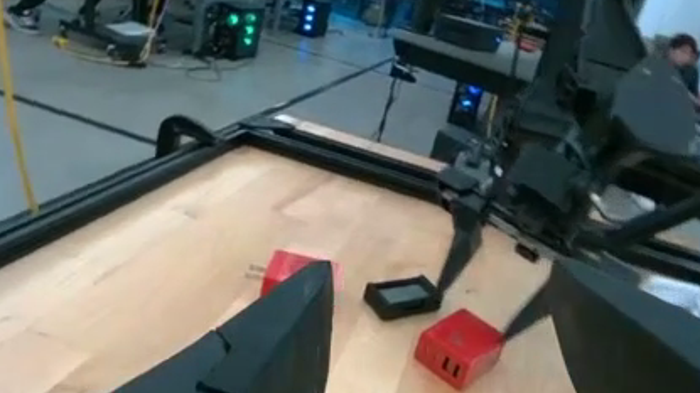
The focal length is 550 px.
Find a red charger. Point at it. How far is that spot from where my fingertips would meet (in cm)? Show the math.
Where the fingertips would meet: pixel (439, 278), depth ≈ 11.0 cm
Red charger: pixel (457, 351), depth ≈ 39.1 cm
Forward = object depth − fingertip depth = 39.1 − 11.0 = 28.1 cm
Right of the fingertips ≈ 3.9 cm
Down from the fingertips ≈ 10.2 cm
Distance = √(forward² + right² + down²) = √(28.1² + 3.9² + 10.2²) = 30.1 cm
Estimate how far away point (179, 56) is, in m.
4.496
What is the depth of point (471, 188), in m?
0.462
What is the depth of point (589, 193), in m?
0.412
